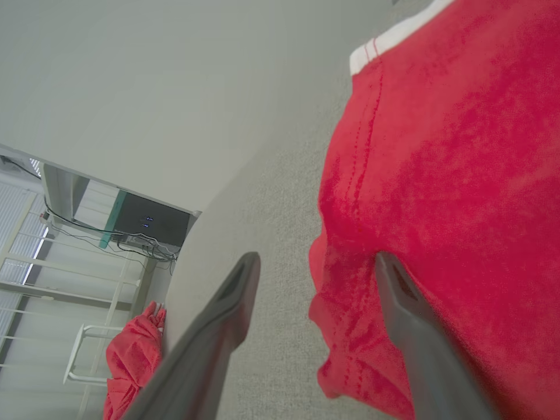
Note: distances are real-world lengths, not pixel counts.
The direct distance between the spot at pixel column 127, row 211 and the spot at pixel column 89, row 95 works out to 158 centimeters.
Between the spot at pixel column 289, row 363 and the spot at pixel column 65, row 402, the nearer to the camera turns out to be the spot at pixel column 289, row 363.
Between the spot at pixel column 188, row 48 and the spot at pixel column 52, row 182, the one lying at greater depth is the spot at pixel column 52, row 182.
